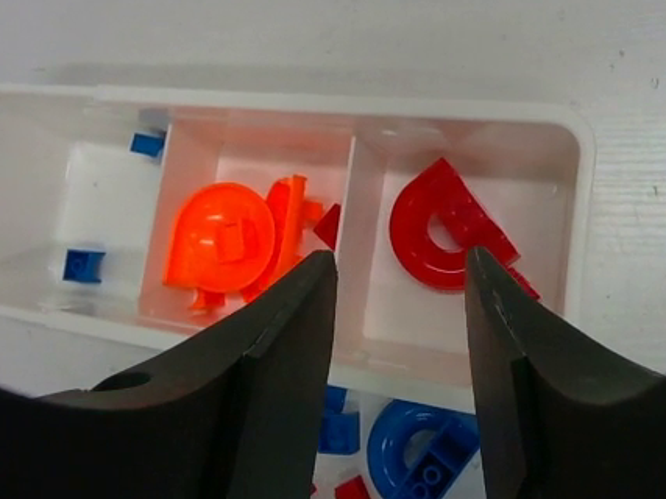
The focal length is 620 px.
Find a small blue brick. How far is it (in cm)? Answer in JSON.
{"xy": [340, 428], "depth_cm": 25.5}
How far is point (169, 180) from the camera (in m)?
0.26
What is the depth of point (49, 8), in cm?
35.7
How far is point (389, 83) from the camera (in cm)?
28.5
